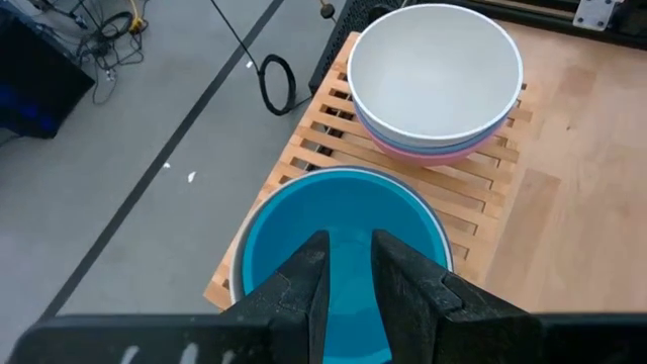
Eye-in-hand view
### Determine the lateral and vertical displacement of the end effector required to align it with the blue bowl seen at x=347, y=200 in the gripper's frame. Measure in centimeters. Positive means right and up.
[0.8, -6.0]

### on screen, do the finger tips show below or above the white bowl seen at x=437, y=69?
below

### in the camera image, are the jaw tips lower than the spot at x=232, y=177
yes

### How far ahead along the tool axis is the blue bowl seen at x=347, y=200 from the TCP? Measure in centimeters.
17.9

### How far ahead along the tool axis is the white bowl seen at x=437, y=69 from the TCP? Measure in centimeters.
23.8

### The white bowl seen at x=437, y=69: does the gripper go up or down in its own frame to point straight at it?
up

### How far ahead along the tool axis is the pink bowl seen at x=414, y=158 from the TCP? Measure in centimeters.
19.6

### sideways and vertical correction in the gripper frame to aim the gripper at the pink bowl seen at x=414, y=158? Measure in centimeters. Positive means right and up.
[7.1, -2.4]

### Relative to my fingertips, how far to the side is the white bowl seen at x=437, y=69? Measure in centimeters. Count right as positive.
9.6

